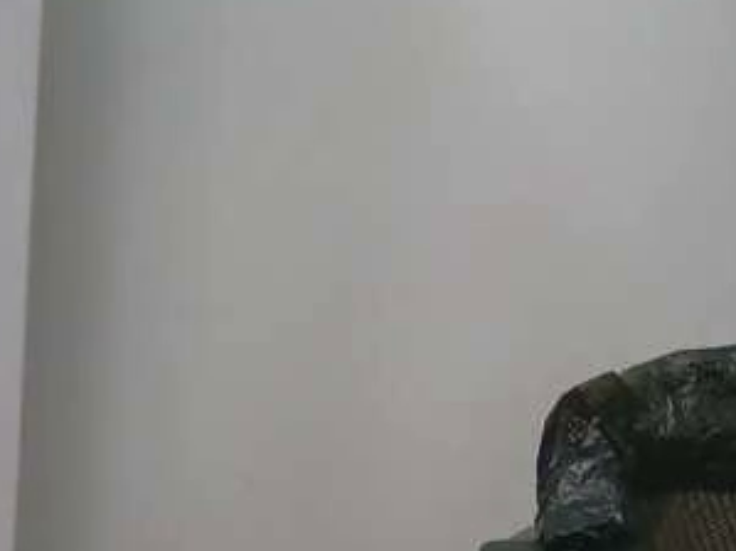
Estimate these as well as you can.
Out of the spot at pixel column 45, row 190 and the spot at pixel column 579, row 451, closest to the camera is the spot at pixel column 579, row 451.
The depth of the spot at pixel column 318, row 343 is eighty-one centimetres.
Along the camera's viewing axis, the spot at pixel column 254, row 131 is eighty centimetres out.
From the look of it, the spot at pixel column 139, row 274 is eighty-two centimetres from the camera.
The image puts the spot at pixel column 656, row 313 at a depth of seventy-seven centimetres.
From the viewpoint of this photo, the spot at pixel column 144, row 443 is eighty-four centimetres away.
